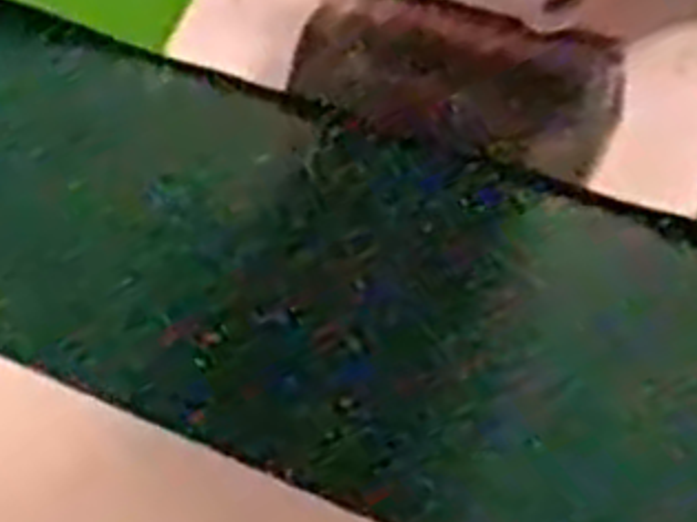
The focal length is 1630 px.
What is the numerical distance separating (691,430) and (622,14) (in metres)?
0.16

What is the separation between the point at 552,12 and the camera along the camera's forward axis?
2.146 ft

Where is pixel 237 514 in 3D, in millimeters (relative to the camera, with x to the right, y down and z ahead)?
(-38, 86, 561)

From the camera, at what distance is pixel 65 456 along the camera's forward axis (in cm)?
56.6

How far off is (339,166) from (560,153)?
9.3 centimetres

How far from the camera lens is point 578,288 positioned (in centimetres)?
62.0

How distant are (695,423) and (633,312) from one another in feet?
0.15

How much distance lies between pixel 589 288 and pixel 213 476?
0.16 meters

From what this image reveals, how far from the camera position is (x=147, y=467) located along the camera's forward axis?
0.56m

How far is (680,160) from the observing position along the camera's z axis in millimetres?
678

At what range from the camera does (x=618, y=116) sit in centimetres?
65.7

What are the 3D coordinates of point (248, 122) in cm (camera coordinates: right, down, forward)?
(-3.8, -5.3, 62.6)

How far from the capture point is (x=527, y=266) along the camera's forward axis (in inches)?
24.51

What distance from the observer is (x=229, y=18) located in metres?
0.65

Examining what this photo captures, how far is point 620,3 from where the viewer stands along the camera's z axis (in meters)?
0.66

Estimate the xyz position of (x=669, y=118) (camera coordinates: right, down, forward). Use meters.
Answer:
(0.127, -0.058, 0.673)

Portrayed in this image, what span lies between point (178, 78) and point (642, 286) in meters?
0.19
